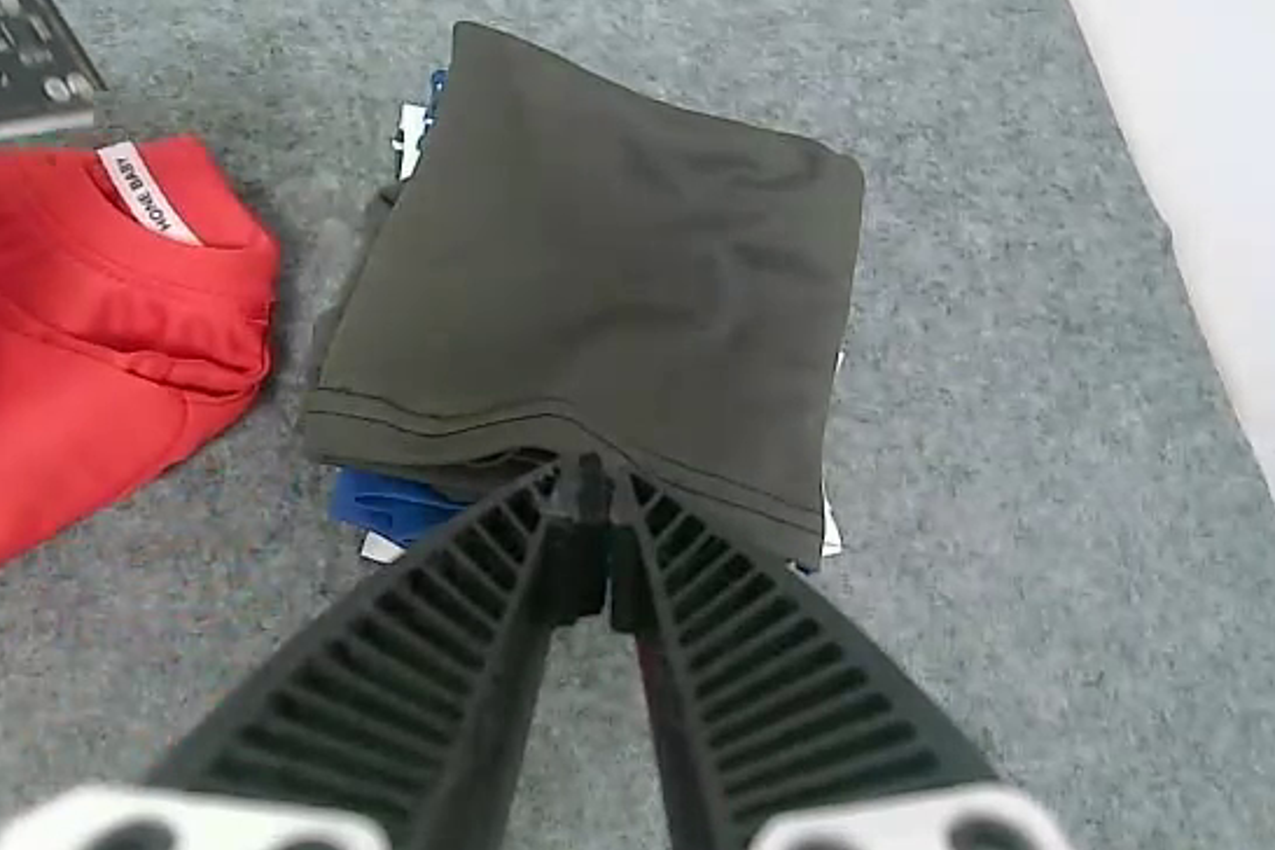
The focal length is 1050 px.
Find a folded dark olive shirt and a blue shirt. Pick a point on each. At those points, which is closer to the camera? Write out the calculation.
Folded dark olive shirt: at (605, 281), depth ≈ 34.4 cm
Blue shirt: at (386, 503), depth ≈ 30.2 cm
Comparison: 30.2 < 34.4
Answer: blue shirt
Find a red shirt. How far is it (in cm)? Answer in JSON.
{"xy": [50, 339], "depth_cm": 29.2}
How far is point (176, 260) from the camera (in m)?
0.309
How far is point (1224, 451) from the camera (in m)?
0.486
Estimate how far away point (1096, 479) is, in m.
0.451
